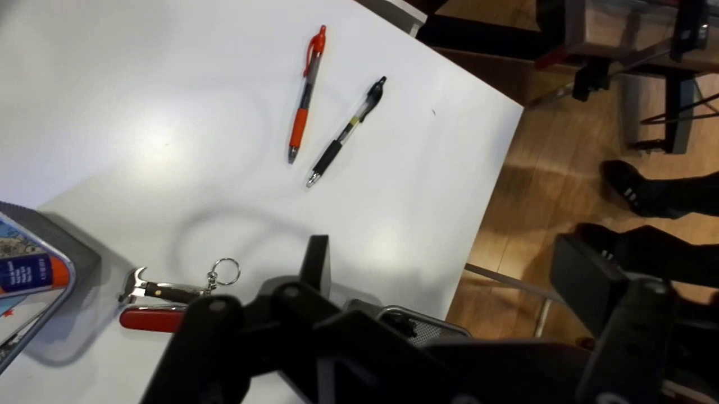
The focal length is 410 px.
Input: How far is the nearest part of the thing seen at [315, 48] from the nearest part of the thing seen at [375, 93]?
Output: 2.1 centimetres
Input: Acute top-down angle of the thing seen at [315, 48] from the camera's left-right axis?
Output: 77 degrees
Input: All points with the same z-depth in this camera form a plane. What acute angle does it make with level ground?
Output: 18 degrees
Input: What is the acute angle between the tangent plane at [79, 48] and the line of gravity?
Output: 90 degrees
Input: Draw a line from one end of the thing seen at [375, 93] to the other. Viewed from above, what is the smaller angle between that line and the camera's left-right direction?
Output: 54 degrees
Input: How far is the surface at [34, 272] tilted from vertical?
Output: 66 degrees
